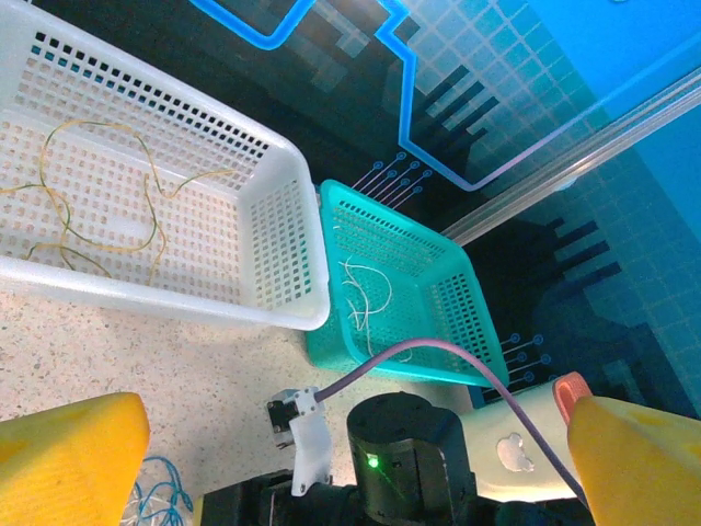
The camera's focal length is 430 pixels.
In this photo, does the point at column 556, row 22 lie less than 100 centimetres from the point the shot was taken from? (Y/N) Y
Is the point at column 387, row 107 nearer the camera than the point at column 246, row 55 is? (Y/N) N
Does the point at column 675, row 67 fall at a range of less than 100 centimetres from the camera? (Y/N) Y
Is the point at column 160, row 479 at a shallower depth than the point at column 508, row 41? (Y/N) Y
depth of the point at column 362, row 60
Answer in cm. 57.5 centimetres
